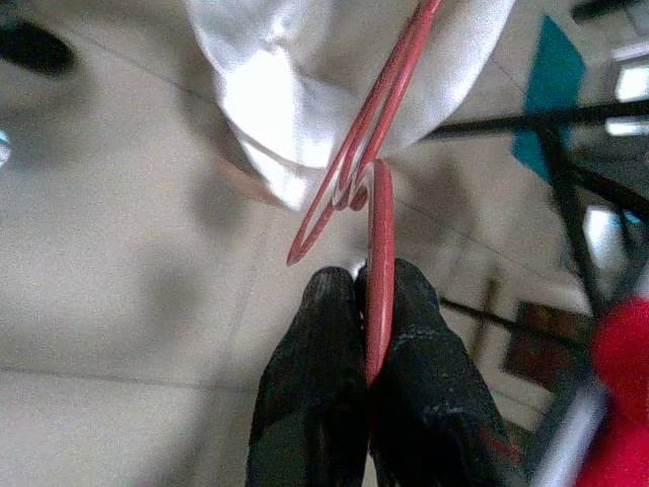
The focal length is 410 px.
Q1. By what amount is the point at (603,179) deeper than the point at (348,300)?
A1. 53.0 cm.

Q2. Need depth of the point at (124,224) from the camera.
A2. 70.4 cm.

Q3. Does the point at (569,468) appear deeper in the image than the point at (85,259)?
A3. No.

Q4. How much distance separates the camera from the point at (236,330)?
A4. 83.8 cm.

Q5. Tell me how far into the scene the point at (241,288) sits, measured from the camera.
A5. 83.4 cm.

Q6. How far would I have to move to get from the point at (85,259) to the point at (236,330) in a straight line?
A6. 31.1 cm.

